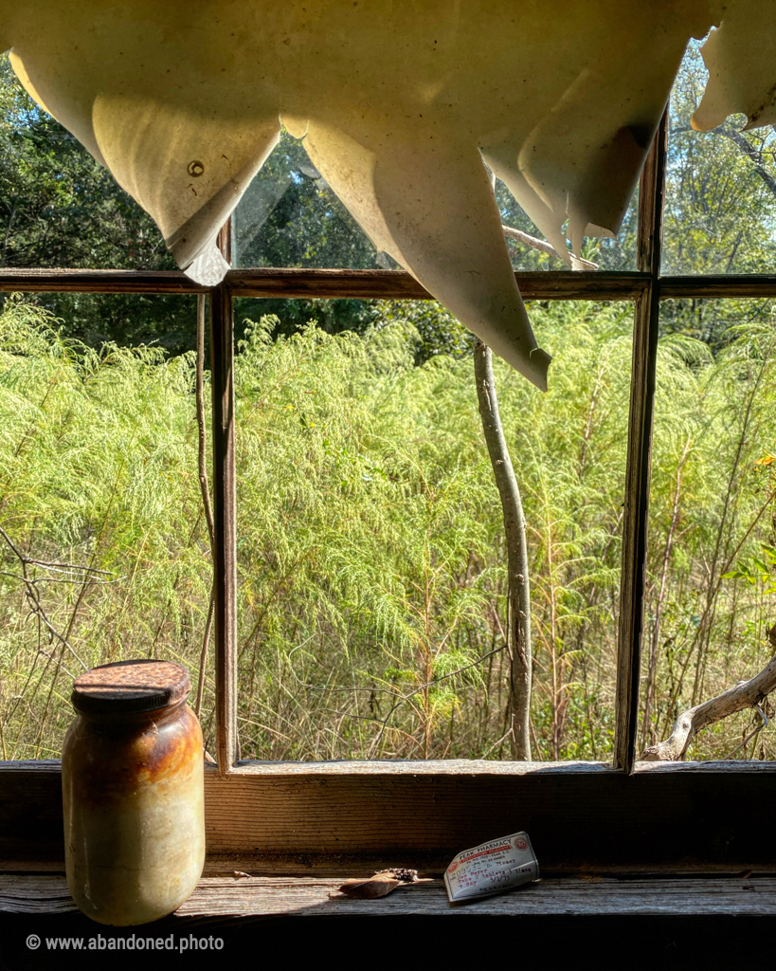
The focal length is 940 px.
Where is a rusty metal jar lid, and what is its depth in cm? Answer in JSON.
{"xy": [130, 687], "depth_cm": 61.9}
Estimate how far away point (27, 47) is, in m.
0.47
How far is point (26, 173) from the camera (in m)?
0.73
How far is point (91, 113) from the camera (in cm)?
47.9
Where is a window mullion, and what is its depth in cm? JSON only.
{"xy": [639, 452], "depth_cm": 66.8}
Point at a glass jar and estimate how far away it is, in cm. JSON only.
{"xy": [132, 793], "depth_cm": 60.6}
